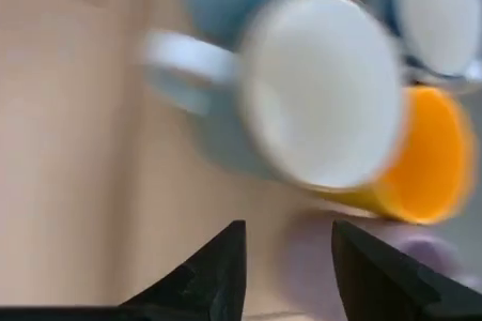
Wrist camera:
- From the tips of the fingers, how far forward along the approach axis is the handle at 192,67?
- 2.6 inches.
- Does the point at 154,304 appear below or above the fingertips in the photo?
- Below.
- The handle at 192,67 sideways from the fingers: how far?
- 1.6 inches left.
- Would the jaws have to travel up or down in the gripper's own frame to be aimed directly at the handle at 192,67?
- Up.
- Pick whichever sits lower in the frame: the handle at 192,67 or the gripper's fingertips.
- The gripper's fingertips.
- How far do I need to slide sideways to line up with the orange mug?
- 3.9 inches right.
